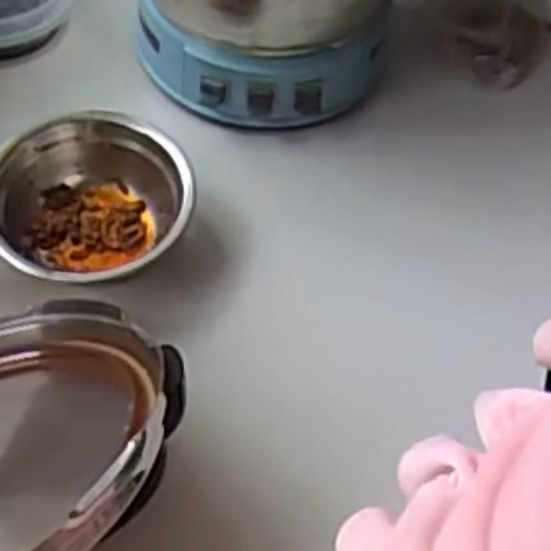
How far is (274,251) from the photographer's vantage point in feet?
2.486

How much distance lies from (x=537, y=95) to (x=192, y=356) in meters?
0.389

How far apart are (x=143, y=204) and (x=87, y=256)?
61 mm

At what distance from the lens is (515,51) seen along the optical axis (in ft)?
2.846

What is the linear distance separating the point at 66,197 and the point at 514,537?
0.528m

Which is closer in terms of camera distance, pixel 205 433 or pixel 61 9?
pixel 205 433

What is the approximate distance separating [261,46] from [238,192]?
0.369ft

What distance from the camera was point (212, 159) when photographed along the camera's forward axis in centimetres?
78.9

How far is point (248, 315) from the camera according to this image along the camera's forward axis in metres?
0.743

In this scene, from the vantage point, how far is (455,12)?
0.864 metres

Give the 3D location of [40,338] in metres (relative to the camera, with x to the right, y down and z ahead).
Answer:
(-0.155, 0.041, 0.664)

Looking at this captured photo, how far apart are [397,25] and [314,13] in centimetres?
15.5

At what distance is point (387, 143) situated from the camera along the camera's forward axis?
81.2 cm

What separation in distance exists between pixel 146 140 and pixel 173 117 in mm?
86

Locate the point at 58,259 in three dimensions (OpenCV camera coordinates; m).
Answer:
(-0.160, -0.012, 0.739)

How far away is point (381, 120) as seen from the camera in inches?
32.34

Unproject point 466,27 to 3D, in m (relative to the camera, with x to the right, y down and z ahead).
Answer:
(0.166, -0.217, 0.866)

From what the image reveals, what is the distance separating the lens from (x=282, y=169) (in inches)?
30.99

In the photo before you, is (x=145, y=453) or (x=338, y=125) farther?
(x=338, y=125)

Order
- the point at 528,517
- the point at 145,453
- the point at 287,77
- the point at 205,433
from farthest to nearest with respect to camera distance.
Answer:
1. the point at 287,77
2. the point at 205,433
3. the point at 145,453
4. the point at 528,517

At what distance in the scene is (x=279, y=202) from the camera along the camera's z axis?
0.772 meters

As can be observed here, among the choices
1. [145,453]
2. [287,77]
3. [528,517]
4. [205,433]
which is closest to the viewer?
[528,517]
